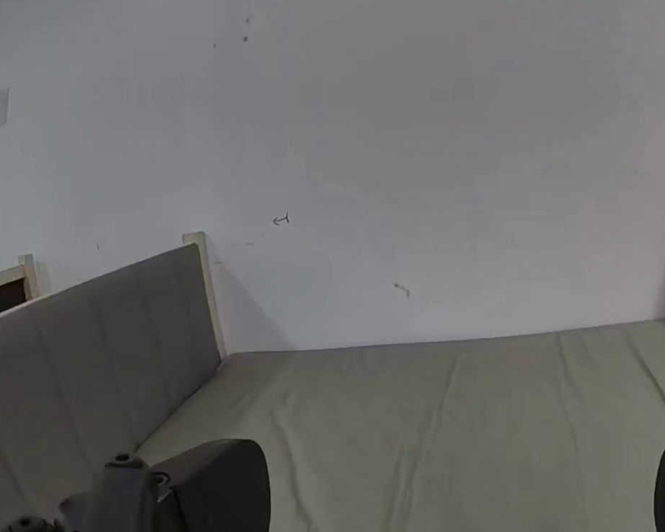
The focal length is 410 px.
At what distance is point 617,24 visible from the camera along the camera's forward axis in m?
0.841

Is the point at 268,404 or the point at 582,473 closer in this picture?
the point at 582,473

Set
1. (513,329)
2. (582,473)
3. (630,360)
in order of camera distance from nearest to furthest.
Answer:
(582,473), (630,360), (513,329)

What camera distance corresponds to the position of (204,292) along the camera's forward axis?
1.195 m

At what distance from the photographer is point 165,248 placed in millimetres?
1285

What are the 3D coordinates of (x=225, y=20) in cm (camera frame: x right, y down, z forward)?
(-37.3, -72.5, 110.0)

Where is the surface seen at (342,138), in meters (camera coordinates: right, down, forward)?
(0.016, -0.350, 1.097)

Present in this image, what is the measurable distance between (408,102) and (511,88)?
0.947 feet

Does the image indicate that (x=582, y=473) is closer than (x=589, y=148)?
Yes

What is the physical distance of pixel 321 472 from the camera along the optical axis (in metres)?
0.661

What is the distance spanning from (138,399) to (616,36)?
156.3 cm

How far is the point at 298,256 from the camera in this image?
1194 millimetres

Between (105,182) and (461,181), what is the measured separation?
1.172 m

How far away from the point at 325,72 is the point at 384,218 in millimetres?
445

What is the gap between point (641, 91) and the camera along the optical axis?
86.7 centimetres

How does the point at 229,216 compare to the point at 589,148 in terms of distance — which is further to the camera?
the point at 229,216

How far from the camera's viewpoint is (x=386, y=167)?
1.088 metres

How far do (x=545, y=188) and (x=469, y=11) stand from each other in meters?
0.552

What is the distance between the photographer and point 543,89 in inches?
37.24

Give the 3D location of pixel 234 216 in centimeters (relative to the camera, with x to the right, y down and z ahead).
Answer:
(-29.5, -14.4, 121.2)

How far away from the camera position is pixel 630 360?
793 mm

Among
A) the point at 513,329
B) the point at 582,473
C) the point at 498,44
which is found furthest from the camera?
the point at 513,329

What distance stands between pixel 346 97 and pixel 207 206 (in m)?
0.518
